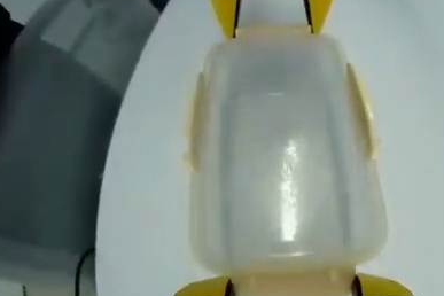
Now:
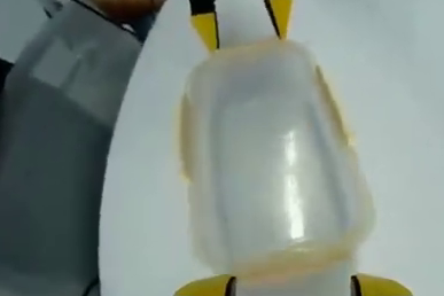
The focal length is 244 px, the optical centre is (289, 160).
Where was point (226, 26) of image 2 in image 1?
[249, 8]
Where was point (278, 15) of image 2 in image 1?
[314, 9]
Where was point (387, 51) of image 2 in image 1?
[417, 57]
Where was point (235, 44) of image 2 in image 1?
[258, 27]
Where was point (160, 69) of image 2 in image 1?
[177, 41]
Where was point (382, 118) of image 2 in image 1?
[404, 129]
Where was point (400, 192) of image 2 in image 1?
[411, 208]
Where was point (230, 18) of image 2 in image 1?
out of view
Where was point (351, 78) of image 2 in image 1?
[378, 81]
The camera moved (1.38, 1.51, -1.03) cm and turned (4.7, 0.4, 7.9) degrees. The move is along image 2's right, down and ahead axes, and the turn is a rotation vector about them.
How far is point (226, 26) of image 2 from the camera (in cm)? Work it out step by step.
Same point in image 1: (249, 8)
Lens distortion: too large to triangulate
Depth by eye ~ 32.8 cm
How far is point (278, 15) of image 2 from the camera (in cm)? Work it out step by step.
Same point in image 1: (314, 9)
Lens distortion: too large to triangulate
Depth by eye ~ 19.3 cm
